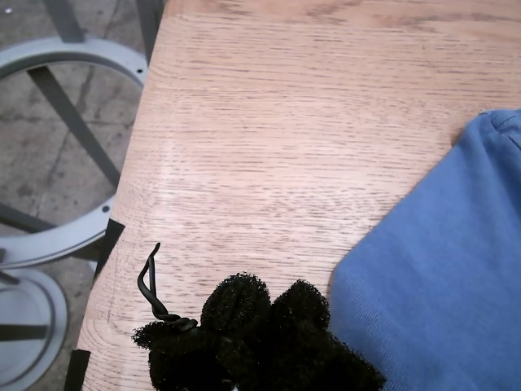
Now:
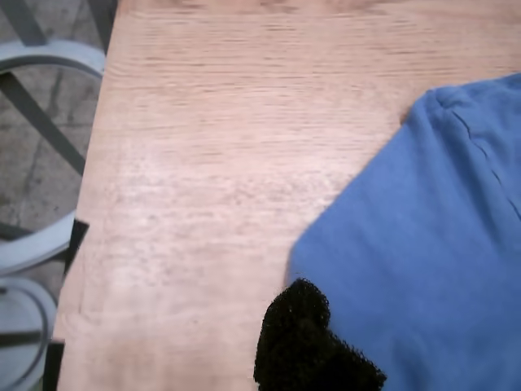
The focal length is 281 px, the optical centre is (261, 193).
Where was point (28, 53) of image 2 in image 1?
[65, 49]
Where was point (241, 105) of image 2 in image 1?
[284, 114]
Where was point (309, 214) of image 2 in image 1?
[353, 234]
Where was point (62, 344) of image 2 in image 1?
[87, 352]
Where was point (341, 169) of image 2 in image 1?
[387, 188]
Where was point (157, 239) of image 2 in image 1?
[192, 246]
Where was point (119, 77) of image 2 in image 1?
[162, 78]
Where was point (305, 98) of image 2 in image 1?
[351, 112]
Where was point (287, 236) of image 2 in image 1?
[329, 256]
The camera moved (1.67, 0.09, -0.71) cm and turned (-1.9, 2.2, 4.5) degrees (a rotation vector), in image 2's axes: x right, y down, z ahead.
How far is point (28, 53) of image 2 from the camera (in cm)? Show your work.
Match in image 1: (65, 49)
Lens distortion: small
Corrected for the turn = (65, 49) rotated by (1.9, -2.2, -4.5) degrees = (33, 50)
Parallax in x = 33 - 28 = 5 px, too small to triangulate
Depth: about 45.6 cm
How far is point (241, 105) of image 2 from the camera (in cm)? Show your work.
Match in image 1: (284, 114)
Lens distortion: small
Corrected for the turn = (284, 114) rotated by (1.9, -2.2, -4.5) degrees = (267, 103)
Parallax in x = 267 - 241 = 26 px
Pixels from centre = 267 - 261 = 6 px
Depth = (focal length * move right - pixels from centre * move ahead) / parallax = (281 * 1.67 - 6 * (-0.71)) / 26 = (469.27 - (-4.26)) / 26 = 473.53 / 26 = 18.2 cm
